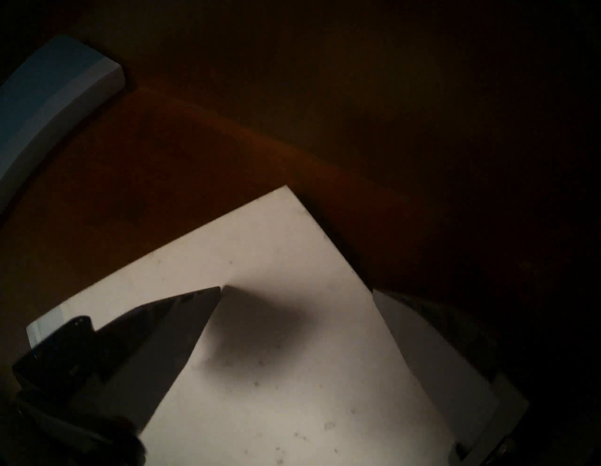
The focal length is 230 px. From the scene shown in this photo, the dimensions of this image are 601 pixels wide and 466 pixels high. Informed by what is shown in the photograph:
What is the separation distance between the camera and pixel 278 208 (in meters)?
0.15

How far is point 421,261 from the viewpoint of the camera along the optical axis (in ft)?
0.52

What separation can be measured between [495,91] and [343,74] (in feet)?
0.29

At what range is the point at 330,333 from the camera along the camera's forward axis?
0.12 m

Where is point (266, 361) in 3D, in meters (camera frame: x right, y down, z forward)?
(-0.015, 0.063, 0.106)

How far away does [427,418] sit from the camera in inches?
3.84

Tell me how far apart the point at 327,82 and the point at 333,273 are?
0.12 m

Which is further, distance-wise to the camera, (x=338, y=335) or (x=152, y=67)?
(x=152, y=67)

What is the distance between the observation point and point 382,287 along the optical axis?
0.15m

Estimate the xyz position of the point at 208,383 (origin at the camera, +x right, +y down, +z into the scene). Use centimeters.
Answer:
(-4.2, 7.2, 9.9)

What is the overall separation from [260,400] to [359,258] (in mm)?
103

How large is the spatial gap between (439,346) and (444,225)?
0.14 m

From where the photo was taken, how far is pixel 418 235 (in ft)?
0.55

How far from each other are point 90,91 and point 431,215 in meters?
0.35

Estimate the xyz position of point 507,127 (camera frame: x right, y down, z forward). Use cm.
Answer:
(12.0, -5.9, 10.5)

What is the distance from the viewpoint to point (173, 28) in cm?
15.0

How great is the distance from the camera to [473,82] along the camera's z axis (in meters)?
0.10

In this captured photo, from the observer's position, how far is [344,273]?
0.13 metres

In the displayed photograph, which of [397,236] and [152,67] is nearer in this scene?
[397,236]

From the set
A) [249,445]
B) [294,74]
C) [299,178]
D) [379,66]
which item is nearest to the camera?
[249,445]

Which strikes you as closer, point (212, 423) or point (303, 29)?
point (212, 423)

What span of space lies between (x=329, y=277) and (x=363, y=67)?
0.410 ft

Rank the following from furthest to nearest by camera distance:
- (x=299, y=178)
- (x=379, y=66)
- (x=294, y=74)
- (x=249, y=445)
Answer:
(x=299, y=178)
(x=294, y=74)
(x=379, y=66)
(x=249, y=445)
